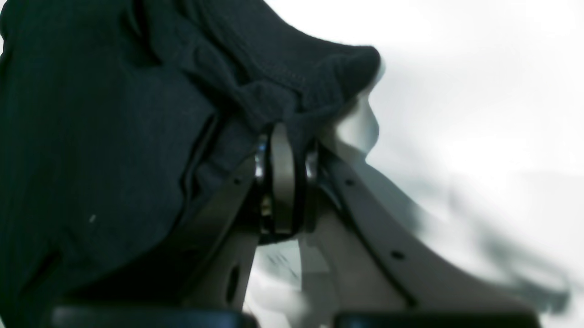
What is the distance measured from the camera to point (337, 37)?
0.144 metres

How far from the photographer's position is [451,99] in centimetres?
12.6

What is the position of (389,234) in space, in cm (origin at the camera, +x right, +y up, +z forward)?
(2.4, -1.8, 6.3)

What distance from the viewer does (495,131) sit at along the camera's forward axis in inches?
4.73

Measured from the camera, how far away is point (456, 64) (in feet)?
0.415

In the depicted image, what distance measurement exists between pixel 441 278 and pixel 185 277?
5.2 centimetres

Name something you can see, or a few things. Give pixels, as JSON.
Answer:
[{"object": "fabric", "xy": [113, 136]}]

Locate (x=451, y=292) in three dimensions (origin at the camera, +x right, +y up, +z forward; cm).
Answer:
(3.1, -2.5, 4.9)

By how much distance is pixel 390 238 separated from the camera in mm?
62

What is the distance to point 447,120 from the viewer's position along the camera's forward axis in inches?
4.99

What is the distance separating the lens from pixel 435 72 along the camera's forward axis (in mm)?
129

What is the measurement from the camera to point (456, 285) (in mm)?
50
